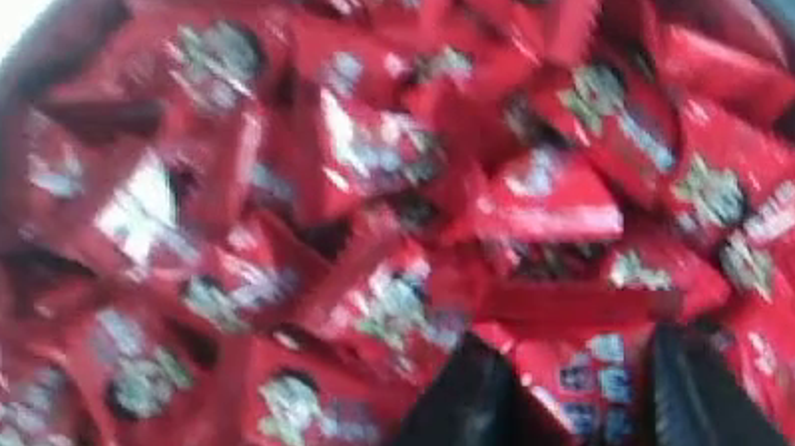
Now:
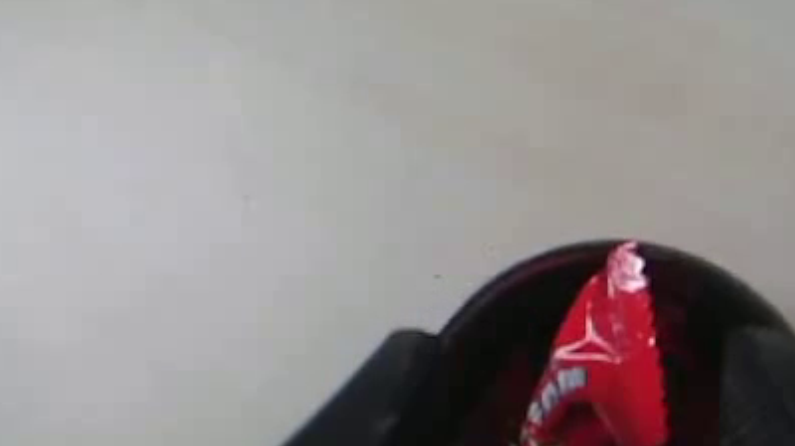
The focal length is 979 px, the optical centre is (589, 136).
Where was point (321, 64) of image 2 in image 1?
out of view
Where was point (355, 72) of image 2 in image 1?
out of view
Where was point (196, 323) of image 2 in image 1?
out of view
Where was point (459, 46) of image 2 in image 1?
out of view
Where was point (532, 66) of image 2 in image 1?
out of view
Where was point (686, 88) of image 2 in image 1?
out of view
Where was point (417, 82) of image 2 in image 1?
out of view
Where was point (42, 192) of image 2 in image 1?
out of view
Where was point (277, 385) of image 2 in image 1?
out of view
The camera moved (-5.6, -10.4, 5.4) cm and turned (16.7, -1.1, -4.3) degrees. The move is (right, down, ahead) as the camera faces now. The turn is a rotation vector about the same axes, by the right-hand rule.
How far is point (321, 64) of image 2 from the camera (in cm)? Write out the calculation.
Match in image 1: out of view, so can't triangulate
Depth ~ 24.9 cm
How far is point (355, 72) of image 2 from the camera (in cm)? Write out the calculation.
Match in image 1: out of view, so can't triangulate
Depth ~ 24.8 cm
